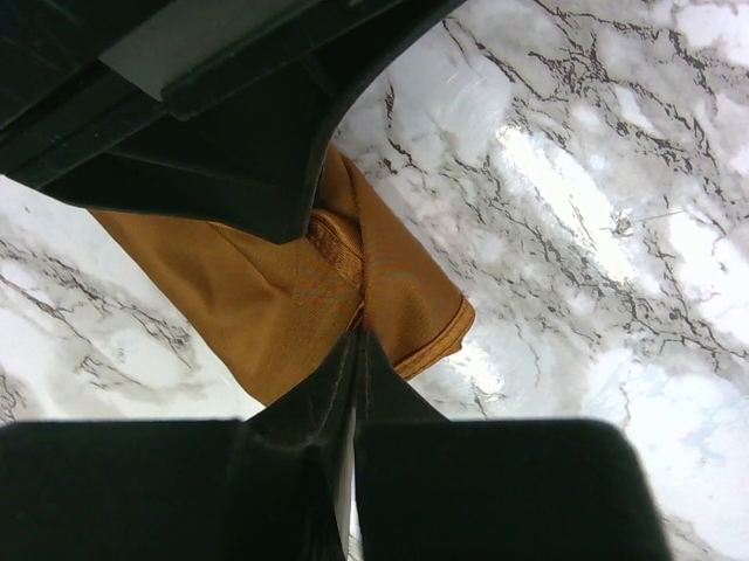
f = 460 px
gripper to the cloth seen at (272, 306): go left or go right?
Left
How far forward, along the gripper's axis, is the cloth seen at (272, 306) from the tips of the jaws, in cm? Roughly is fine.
Approx. 2 centimetres
